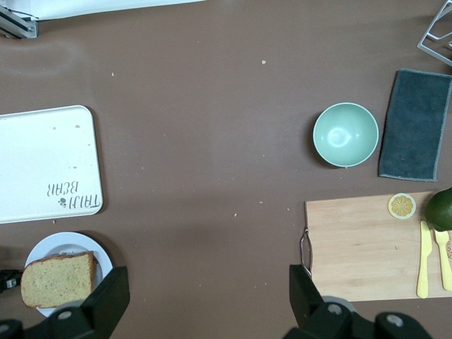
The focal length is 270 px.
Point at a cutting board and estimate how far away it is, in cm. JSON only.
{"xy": [366, 250], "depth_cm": 61.2}
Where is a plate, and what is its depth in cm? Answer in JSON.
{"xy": [69, 243], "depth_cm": 64.7}
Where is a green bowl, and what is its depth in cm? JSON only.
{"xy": [346, 128], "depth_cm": 60.2}
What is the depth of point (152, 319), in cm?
67.1
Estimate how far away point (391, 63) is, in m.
0.605
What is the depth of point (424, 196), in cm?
60.1
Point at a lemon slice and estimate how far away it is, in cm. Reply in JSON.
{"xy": [402, 204], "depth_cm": 60.0}
